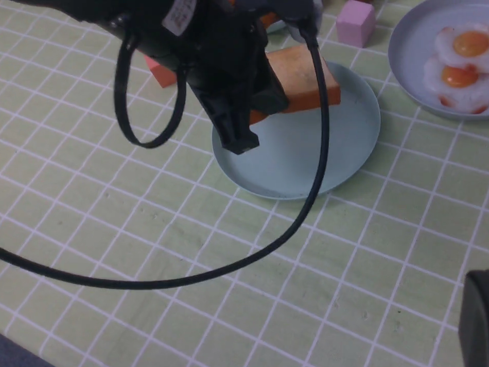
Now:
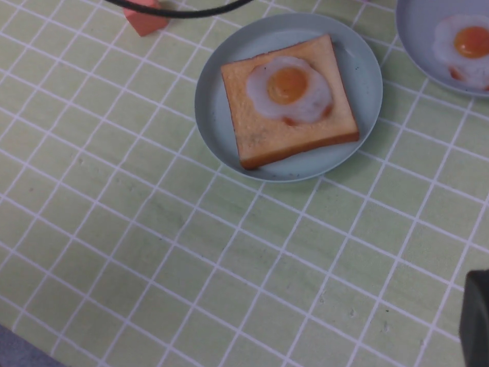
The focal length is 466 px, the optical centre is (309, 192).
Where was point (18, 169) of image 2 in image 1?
[48, 205]
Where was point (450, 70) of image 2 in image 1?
[440, 98]
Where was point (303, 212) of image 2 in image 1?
[314, 227]
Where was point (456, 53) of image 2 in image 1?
[444, 84]
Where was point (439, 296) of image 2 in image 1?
[447, 295]
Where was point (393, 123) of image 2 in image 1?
[391, 145]
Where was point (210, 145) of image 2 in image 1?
[226, 172]
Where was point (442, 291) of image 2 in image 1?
[450, 290]
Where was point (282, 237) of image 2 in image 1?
[295, 250]
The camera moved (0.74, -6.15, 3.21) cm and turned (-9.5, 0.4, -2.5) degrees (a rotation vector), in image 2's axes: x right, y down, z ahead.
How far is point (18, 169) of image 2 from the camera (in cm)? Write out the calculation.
Same point in image 1: (48, 205)
Lens distortion: small
Corrected for the turn = (48, 205) rotated by (9.5, -0.4, 2.5) degrees = (42, 116)
Shift in y = 116 − 169 = -53 px
Pixels from centre = 116 − 192 = -76 px
Depth = (focal length × move down − pixels from centre × move ahead) ÷ shift = (466 × (-6.15) − (-76) × 3.21) ÷ (-53) = (-2865.9 − (-243.96)) ÷ (-53) = -2621.94 ÷ (-53) = 49.5 cm
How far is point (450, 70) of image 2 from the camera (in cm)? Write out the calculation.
Same point in image 1: (440, 98)
Lens distortion: small
Corrected for the turn = (440, 98) rotated by (9.5, -0.4, 2.5) degrees = (449, 20)
Shift in y = 20 − 70 = -50 px
Pixels from centre = 20 − 192 = -172 px
Depth = (focal length × move down − pixels from centre × move ahead) ÷ shift = (466 × (-6.15) − (-172) × 3.21) ÷ (-50) = (-2865.9 − (-552.12)) ÷ (-50) = -2313.78 ÷ (-50) = 46.3 cm
